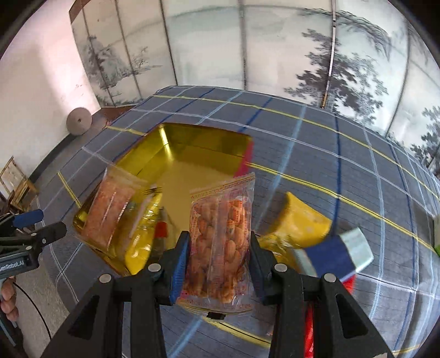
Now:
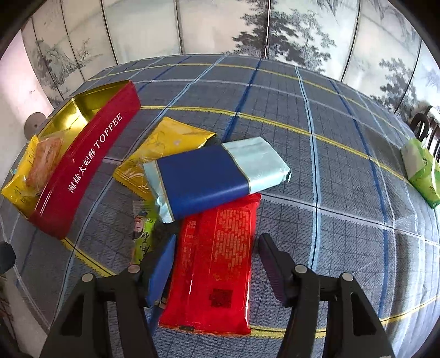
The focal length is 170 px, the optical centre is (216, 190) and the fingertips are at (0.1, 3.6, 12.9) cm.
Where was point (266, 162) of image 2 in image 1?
[363, 252]
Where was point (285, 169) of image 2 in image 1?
[371, 257]
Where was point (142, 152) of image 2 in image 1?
[281, 233]
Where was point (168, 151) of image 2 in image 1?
[304, 237]
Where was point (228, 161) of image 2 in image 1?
[346, 253]
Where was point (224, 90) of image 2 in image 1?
[321, 161]
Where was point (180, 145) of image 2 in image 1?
[312, 232]
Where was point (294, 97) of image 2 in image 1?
[370, 174]
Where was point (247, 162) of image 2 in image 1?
[355, 254]
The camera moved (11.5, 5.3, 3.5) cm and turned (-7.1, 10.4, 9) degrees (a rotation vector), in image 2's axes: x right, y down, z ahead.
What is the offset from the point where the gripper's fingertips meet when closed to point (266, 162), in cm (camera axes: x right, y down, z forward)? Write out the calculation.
In image 1: (363, 252)
Lens distortion: too large to triangulate
Depth by eye ≈ 13.7 cm
Right of the camera ≈ 4.2 cm
Down from the camera ≈ -2.4 cm
From the fingertips = (right, down, depth) - fingertips = (4.2, -2.4, 13.7) - (0.1, 3.6, 12.9) = (4.1, -6.0, 0.8) cm
Would the fingertips close on that exact spot? no
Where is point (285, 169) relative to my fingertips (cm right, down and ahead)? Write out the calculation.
In image 1: (371, 257)
Lens distortion: too large to triangulate
Depth by eye ≈ 13.5 cm
Right of the camera ≈ 5.8 cm
Down from the camera ≈ -1.8 cm
From the fingertips = (right, down, depth) - fingertips = (5.8, -1.8, 13.5) - (0.1, 3.6, 12.9) = (5.7, -5.4, 0.6) cm
Would the fingertips close on that exact spot? no
